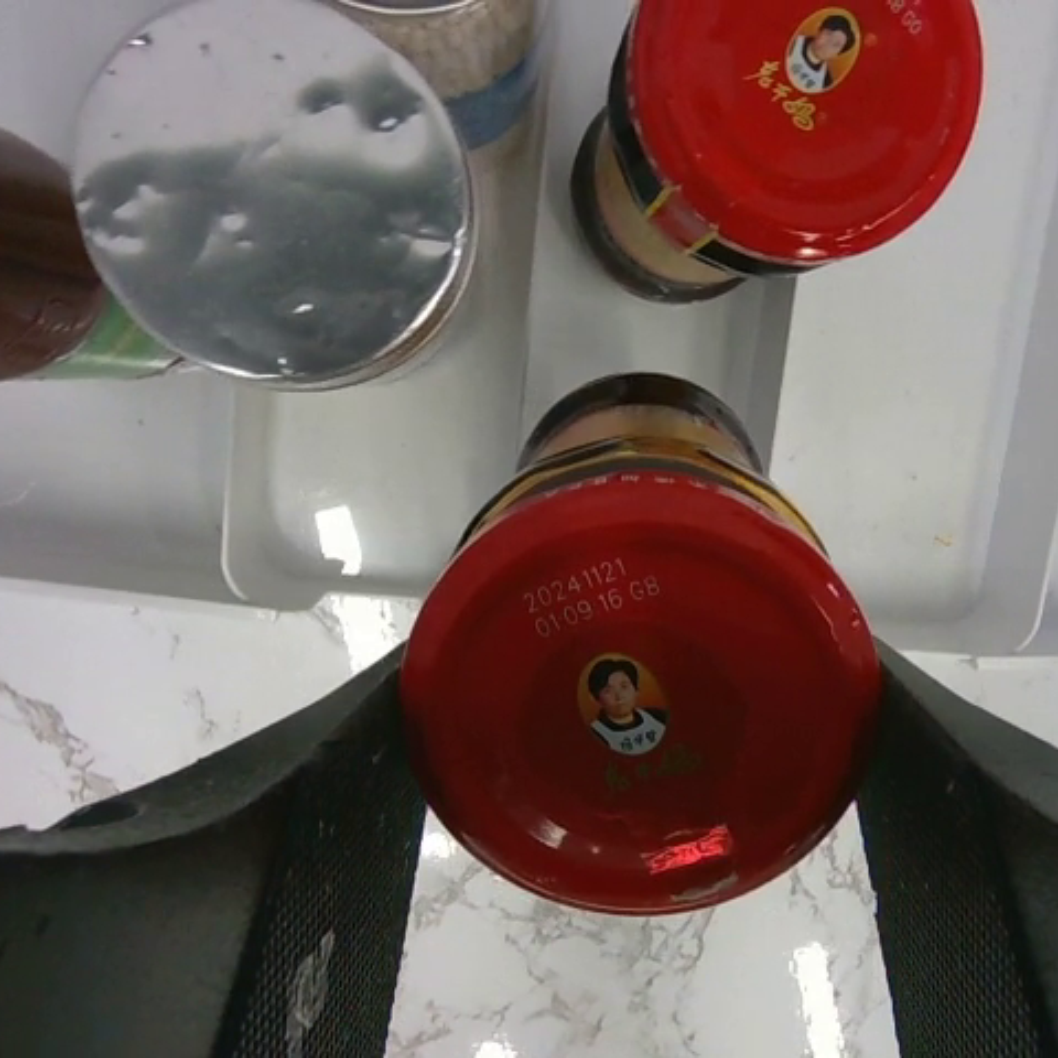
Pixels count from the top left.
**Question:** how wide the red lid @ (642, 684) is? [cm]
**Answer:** Somewhere near 6.4 centimetres.

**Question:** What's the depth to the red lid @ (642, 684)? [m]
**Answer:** Roughly 0.114 metres from the viewpoint.

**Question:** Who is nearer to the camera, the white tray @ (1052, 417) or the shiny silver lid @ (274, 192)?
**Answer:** The shiny silver lid, by the look of it.

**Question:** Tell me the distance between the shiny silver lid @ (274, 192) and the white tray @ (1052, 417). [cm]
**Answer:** Best guess: 26.2 centimetres.

